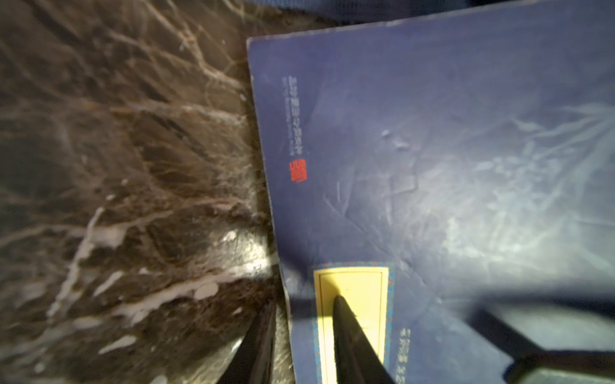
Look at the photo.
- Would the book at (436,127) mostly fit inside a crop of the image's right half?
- yes
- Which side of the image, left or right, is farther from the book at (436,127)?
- left
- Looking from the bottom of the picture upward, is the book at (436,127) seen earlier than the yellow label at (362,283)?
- no
